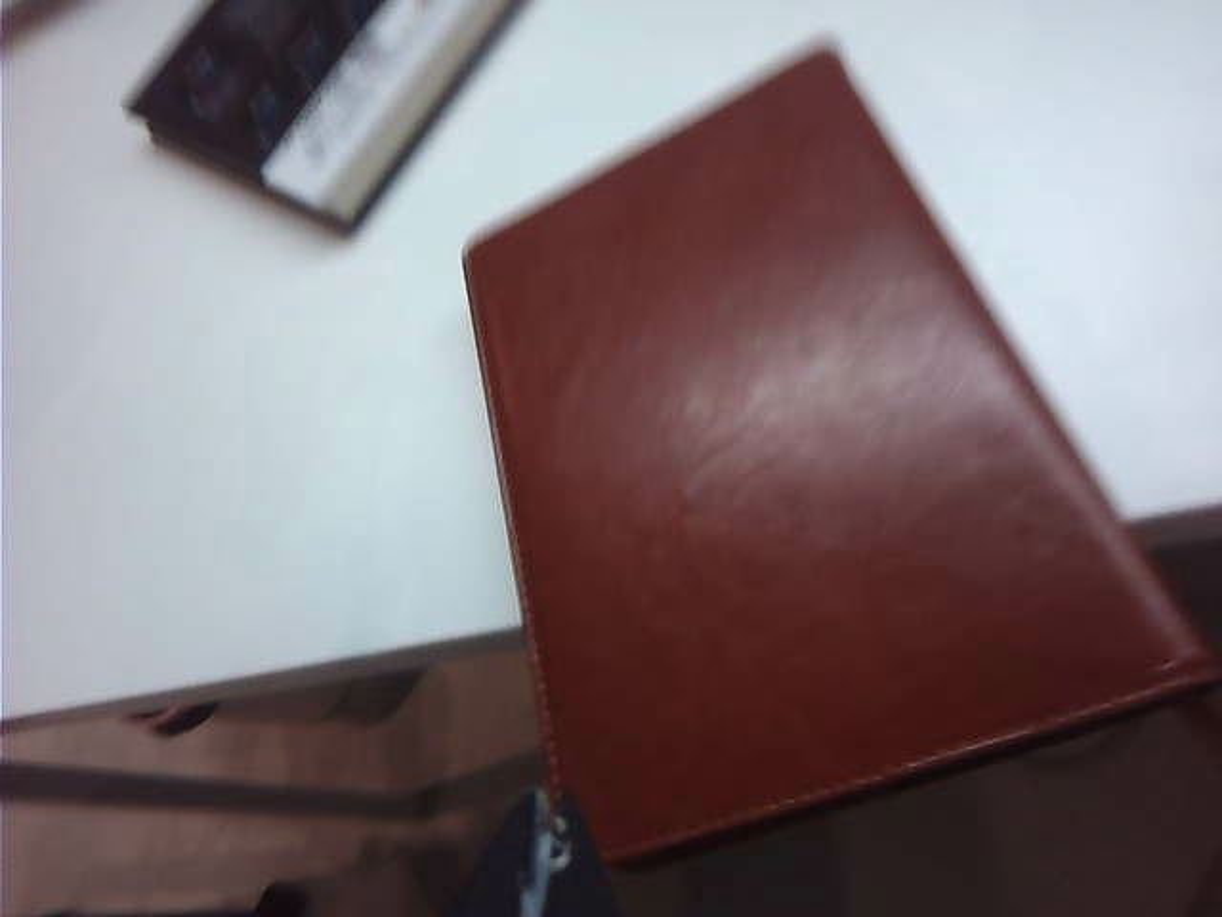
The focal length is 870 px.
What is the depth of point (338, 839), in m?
1.201
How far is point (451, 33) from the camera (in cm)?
39.1
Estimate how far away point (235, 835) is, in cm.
129.1
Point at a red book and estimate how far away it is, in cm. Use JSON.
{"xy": [802, 478], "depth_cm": 22.1}
